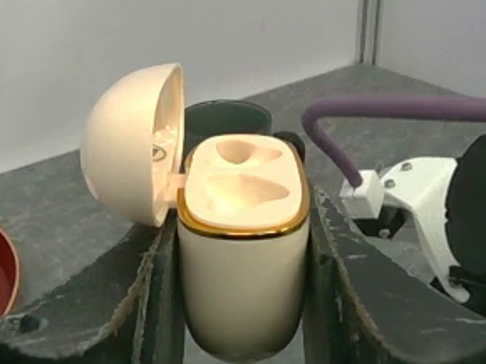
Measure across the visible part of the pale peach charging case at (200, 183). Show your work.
True span ≈ 5.2 cm
Opposite edges: (125, 76), (298, 321)
Apparent span = sqrt((298 - 125)^2 + (321 - 76)^2) = 300 px
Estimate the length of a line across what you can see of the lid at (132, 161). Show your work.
True span ≈ 2.7 cm
Opposite edges: (132, 72), (132, 222)
Apparent span = 222 - 72 = 150 px
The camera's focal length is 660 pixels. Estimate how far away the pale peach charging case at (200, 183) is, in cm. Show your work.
Depth = focal length * true span / apparent span = 660 * 5.2 / 300 = 11.4 cm
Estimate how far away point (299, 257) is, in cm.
10.9
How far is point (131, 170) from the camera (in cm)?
10.3
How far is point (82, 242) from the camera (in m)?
0.584
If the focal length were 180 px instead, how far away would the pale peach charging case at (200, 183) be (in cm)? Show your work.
Depth = focal length * true span / apparent span = 180 * 5.2 / 300 = 3.1 cm
